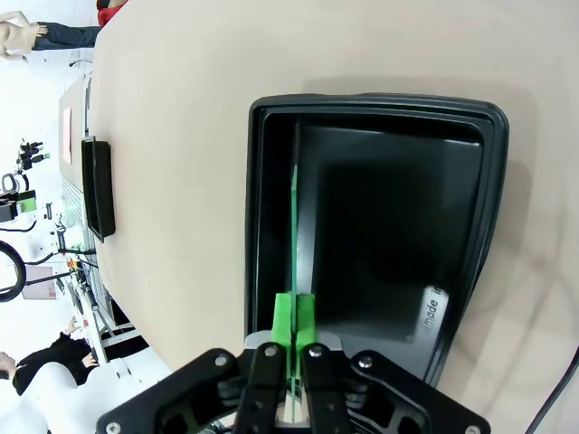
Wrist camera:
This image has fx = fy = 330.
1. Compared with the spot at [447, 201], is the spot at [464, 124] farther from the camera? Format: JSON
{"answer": false}
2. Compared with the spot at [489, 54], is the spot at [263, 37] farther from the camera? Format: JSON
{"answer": true}
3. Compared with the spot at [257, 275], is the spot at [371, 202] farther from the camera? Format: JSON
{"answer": false}
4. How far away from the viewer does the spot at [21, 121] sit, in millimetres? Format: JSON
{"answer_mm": 2116}
